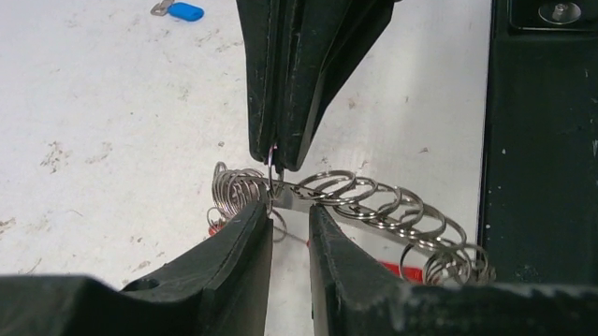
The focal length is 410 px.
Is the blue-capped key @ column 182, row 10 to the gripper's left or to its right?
left

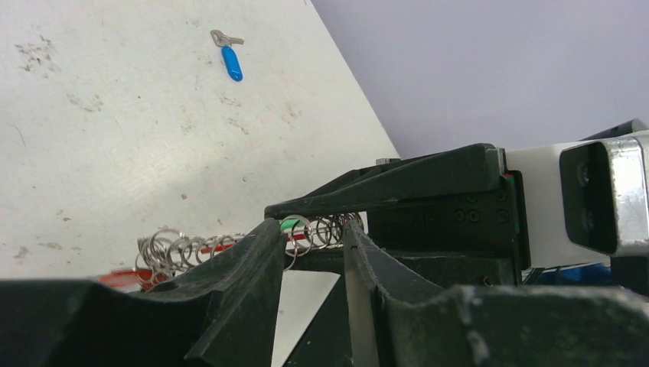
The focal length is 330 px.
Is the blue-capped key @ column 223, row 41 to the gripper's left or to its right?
left

